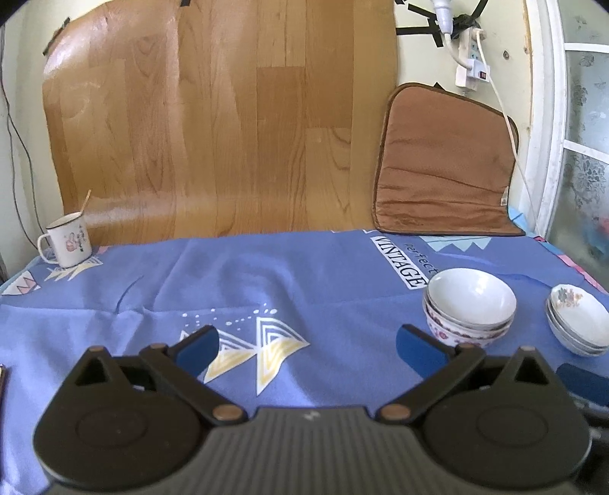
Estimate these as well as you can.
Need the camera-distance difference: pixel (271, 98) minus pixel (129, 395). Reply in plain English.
It's 40.0 cm deeper.
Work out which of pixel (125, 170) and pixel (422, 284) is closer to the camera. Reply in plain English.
It's pixel (422, 284).
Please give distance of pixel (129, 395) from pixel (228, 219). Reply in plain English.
50.4 cm or so.
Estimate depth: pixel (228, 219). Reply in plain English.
Close to 53.2 cm.
